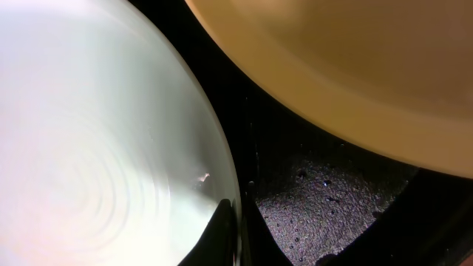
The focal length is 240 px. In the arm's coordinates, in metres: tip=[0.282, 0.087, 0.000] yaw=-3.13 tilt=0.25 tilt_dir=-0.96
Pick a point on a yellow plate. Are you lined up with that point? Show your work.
Yellow plate: pixel (347, 66)
Spot straight below the gripper: (236, 210)
Offset right in the picture ≈ 0.036 m
Offset up in the picture ≈ 0.059 m
Picture right, in the arm's axes = (cos(yaw), sin(yaw)) = (cos(-3.13), sin(-3.13)) = (-1.000, -0.012)
Picture up, in the arm's axes = (-sin(yaw), cos(yaw)) = (0.012, -1.000)
Move = offset right × picture right + offset up × picture up = 0.036 × (-1.000, -0.012) + 0.059 × (0.012, -1.000) = (-0.035, -0.059) m
New position = tip + move = (0.282, 0.087) + (-0.035, -0.059) = (0.247, 0.028) m
Distance to move = √((-0.035)² + (-0.059)²) = 0.069 m
Lined up (within 0.02 m)? 0.069 ≥ 0.02, so no
